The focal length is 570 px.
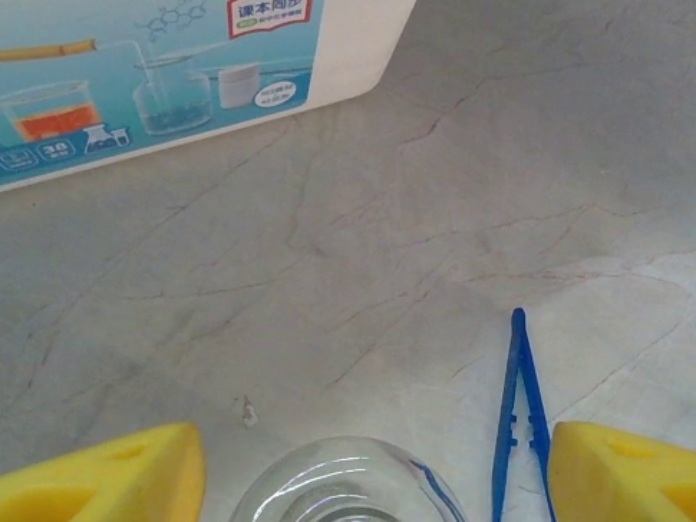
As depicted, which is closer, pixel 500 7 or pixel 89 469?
pixel 89 469

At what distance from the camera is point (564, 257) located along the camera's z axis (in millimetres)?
262

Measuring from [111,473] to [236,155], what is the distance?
19.9 cm

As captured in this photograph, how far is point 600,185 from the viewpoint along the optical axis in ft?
0.92

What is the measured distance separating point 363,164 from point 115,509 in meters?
0.21

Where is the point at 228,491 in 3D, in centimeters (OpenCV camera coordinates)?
(-4.3, 8.4, 21.1)

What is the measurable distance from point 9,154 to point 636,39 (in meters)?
0.33

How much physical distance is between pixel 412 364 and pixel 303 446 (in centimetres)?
5.4

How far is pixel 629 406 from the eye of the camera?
0.792 feet

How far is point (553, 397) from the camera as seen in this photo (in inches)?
9.38

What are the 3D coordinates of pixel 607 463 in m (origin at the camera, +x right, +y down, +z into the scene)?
(0.034, 0.027, 0.073)

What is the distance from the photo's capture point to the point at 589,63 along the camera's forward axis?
306 millimetres

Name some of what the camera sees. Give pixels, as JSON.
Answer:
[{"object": "clear round petri dish", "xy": [345, 518]}]

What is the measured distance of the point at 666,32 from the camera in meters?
0.32

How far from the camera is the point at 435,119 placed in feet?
0.91

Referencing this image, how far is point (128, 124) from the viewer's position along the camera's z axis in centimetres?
21.4

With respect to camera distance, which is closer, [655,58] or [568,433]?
[568,433]

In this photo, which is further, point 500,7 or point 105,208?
point 500,7
